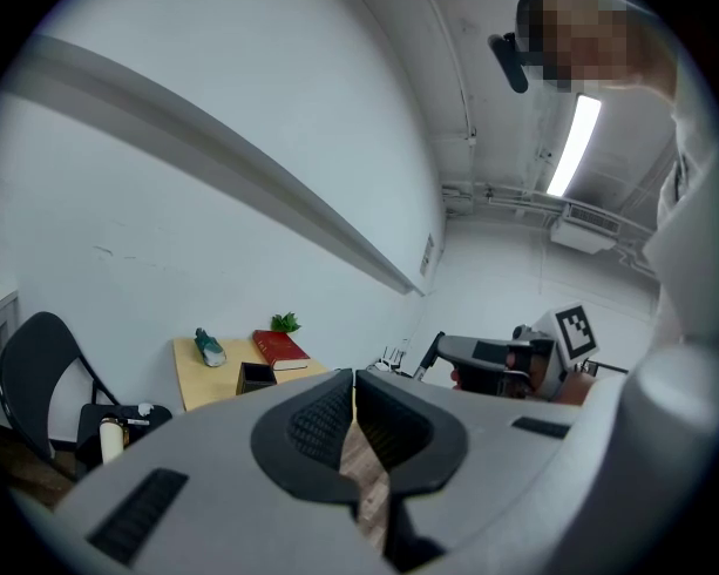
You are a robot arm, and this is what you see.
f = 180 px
Query: What's the length of the vector from point (384, 391) to point (413, 166), in m? Leave out the unit.
Result: 1.915
Query: What's the camera depth reading for point (250, 282), in m? Leave out the unit.
Result: 0.739
Query: If I'm looking through this camera, how far away is point (223, 229), in m? Leave out the unit.
Result: 0.581
Query: How far does point (413, 166) lie from the point of view of this shot, in m? Leave out the unit.
Result: 1.466
